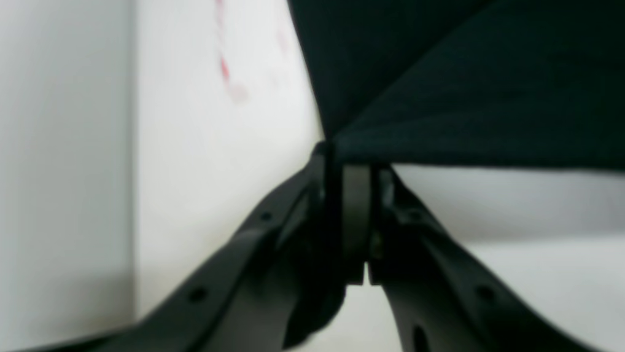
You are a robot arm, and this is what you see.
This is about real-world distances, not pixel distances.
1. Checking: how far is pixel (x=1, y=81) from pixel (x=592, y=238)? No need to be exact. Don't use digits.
sixty-eight centimetres
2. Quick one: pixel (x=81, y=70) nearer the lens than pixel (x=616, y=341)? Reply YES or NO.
NO
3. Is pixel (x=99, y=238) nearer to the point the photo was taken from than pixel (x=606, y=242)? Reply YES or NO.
NO
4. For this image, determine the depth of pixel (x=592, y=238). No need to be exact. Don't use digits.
sixteen centimetres
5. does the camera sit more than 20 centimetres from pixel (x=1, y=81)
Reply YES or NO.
YES
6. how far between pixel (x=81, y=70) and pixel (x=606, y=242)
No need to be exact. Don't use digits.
seventy-one centimetres
